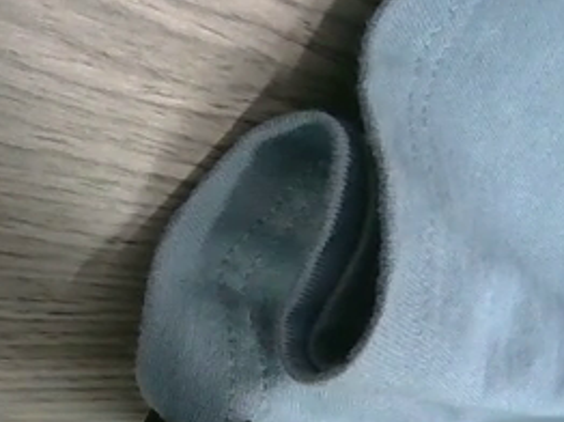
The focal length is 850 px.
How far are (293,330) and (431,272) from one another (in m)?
0.027

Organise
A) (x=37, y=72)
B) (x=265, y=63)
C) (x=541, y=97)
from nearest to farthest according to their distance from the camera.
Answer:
(x=37, y=72)
(x=265, y=63)
(x=541, y=97)

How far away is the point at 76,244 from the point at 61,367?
2.2 cm

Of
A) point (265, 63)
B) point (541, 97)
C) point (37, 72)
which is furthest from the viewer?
point (541, 97)

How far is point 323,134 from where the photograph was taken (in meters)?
0.131

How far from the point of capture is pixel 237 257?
0.450 ft

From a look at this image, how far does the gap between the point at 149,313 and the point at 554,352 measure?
10.0 cm

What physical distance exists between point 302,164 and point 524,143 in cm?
4.9

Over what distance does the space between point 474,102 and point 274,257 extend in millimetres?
43

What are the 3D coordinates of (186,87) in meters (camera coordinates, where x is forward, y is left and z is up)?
(0.117, 0.013, 0.017)

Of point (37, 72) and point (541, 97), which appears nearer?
point (37, 72)

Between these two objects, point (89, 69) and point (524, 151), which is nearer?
point (89, 69)

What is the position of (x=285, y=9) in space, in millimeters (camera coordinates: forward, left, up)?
(120, 0, 27)

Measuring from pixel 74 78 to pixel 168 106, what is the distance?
1.5 centimetres

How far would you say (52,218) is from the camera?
11.4 cm

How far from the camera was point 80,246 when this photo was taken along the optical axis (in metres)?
0.119

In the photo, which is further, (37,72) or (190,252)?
(190,252)

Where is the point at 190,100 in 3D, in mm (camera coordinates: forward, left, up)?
(118, 13, 15)

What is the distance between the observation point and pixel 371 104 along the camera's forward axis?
13.2 centimetres

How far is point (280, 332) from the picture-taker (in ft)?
0.464

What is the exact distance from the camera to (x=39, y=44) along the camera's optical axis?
101 mm

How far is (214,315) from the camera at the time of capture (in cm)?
13.7

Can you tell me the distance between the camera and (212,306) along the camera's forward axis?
13.6 cm
